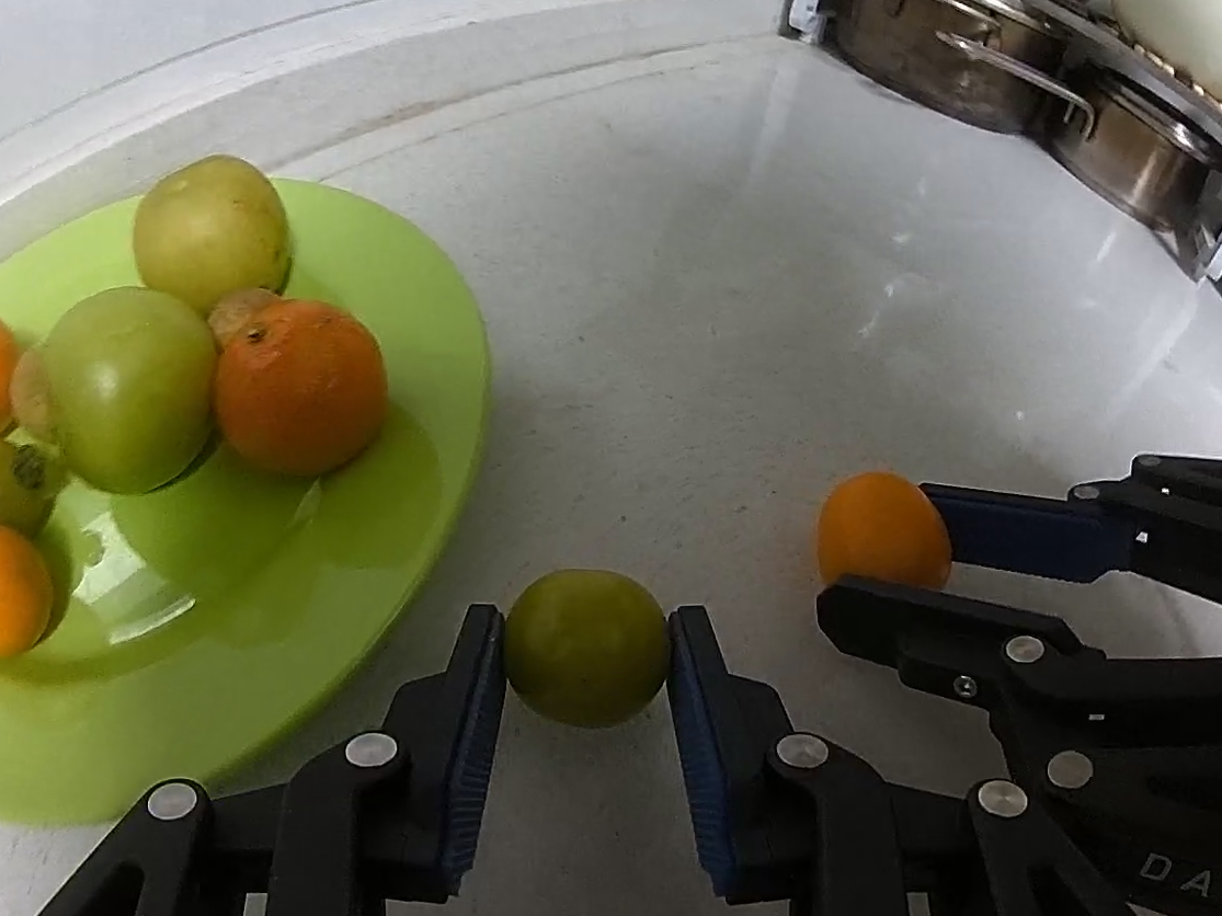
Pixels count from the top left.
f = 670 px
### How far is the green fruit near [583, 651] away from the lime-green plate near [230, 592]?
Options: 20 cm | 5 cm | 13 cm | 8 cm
8 cm

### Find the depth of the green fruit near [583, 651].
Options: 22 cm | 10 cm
10 cm

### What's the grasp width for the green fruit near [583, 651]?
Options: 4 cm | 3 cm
3 cm

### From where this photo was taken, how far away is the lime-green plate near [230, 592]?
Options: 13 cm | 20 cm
13 cm

